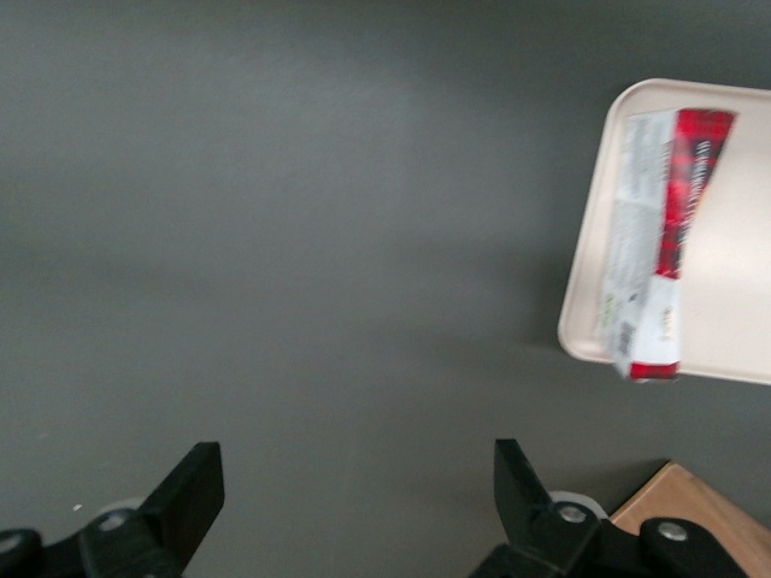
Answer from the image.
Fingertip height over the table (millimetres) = 322
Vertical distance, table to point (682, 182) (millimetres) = 105
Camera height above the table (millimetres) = 461
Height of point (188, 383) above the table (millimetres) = 0
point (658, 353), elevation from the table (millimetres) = 98
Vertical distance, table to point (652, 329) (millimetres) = 95
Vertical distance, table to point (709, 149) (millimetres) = 106
